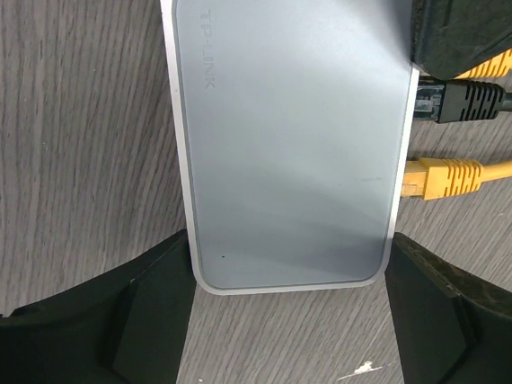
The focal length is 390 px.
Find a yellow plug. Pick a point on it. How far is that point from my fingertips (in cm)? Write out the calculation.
Where the fingertips would meet: at (287, 237), depth ≈ 14.9 cm
Yellow plug: at (437, 179), depth ≈ 13.6 cm
Forward = object depth - fingertip depth = 13.6 - 14.9 = -1.3 cm
Right of the fingertips ≈ 5.3 cm
Down from the fingertips ≈ -2.2 cm
Distance = sqrt(forward^2 + right^2 + down^2) = sqrt((-1.3)^2 + 5.3^2 + (-2.2)^2) = 5.9 cm
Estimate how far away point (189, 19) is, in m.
0.097
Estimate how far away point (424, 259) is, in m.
0.108
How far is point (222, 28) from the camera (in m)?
0.099
